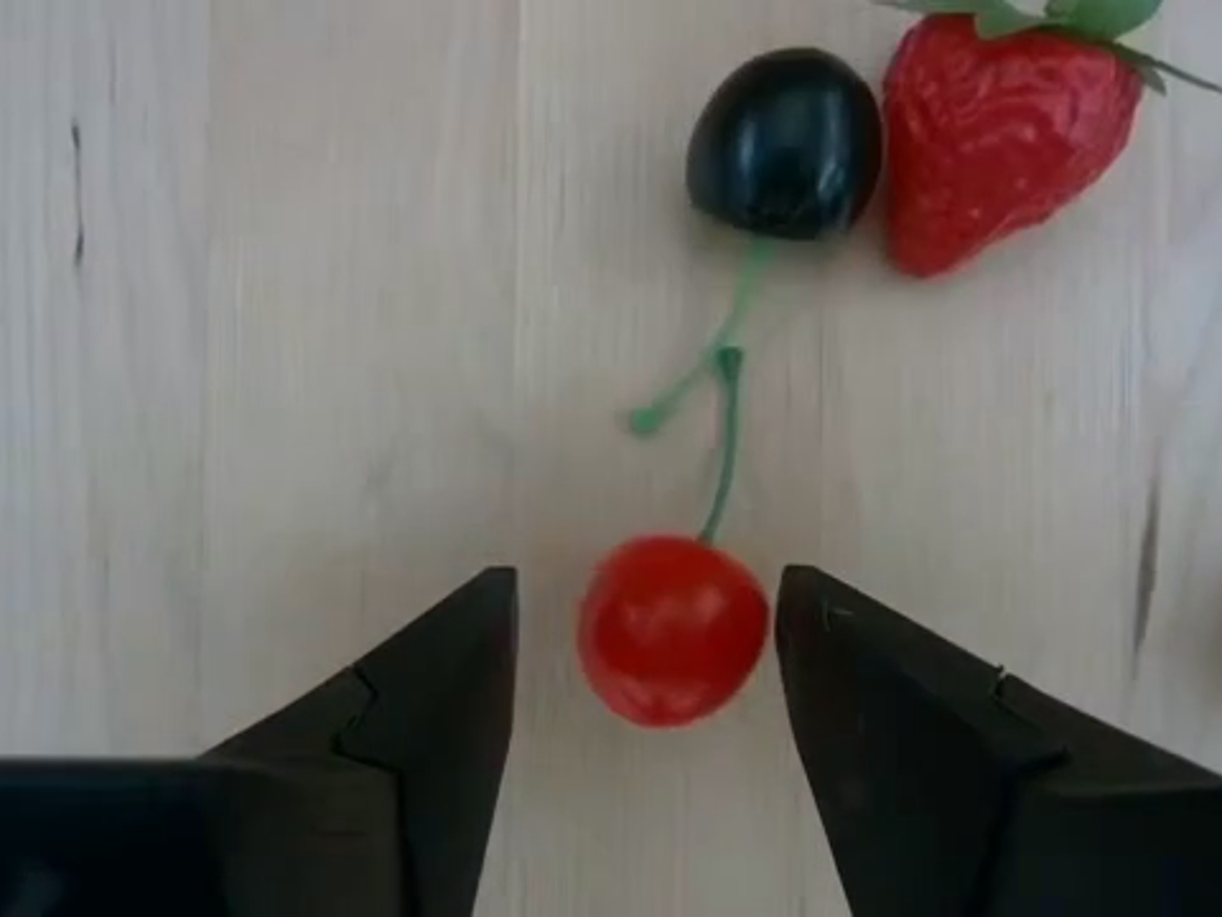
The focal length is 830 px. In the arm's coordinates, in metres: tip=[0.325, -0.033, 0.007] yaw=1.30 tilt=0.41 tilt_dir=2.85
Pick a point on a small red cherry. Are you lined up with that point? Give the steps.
Small red cherry: pixel (675, 632)
Where the gripper would land: (653, 611)
Gap right in the picture ≈ 0.003 m
Gap up in the picture ≈ -0.002 m
Picture right, in the arm's axes = (cos(yaw), sin(yaw)) = (cos(1.30), sin(1.30)) = (0.267, 0.964)
Picture up, in the arm's axes = (-sin(yaw), cos(yaw)) = (-0.964, 0.267)
Move = gap right × picture right + gap up × picture up = 0.003 × (0.267, 0.964) + (-0.002) × (-0.964, 0.267) = (0.003, 0.002) m
New position = tip + move = (0.325, -0.033) + (0.003, 0.002) = (0.328, -0.031) m
Length of the move = √(0.003² + 0.002²) = 0.004 m
Lined up (within 0.02 m)? 0.004 < 0.02, so yes
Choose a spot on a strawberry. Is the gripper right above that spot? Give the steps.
Strawberry: pixel (1001, 128)
Where the gripper would land: (653, 611)
Gap right in the picture ≈ 0.042 m
Gap up in the picture ≈ 0.061 m
Picture right, in the arm's axes = (cos(yaw), sin(yaw)) = (cos(1.30), sin(1.30)) = (0.267, 0.964)
Picture up, in the arm's axes = (-sin(yaw), cos(yaw)) = (-0.964, 0.267)
Move = gap right × picture right + gap up × picture up = 0.042 × (0.267, 0.964) + 0.061 × (-0.964, 0.267) = (-0.048, 0.057) m
New position = tip + move = (0.325, -0.033) + (-0.048, 0.057) = (0.277, 0.024) m
Length of the move = √((-0.048)² + 0.057²) = 0.075 m
Lined up (within 0.02 m)? 0.075 ≥ 0.02, so no
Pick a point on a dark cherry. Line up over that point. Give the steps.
Dark cherry: pixel (780, 146)
Where the gripper would land: (653, 611)
Gap right in the picture ≈ 0.016 m
Gap up in the picture ≈ 0.061 m
Picture right, in the arm's axes = (cos(yaw), sin(yaw)) = (cos(1.30), sin(1.30)) = (0.267, 0.964)
Picture up, in the arm's axes = (-sin(yaw), cos(yaw)) = (-0.964, 0.267)
Move = gap right × picture right + gap up × picture up = 0.016 × (0.267, 0.964) + 0.061 × (-0.964, 0.267) = (-0.055, 0.032) m
New position = tip + move = (0.325, -0.033) + (-0.055, 0.032) = (0.270, -0.001) m
Length of the move = √((-0.055)² + 0.032²) = 0.064 m
Lined up before the move (within 0.02 m)? 0.064 ≥ 0.02, so no
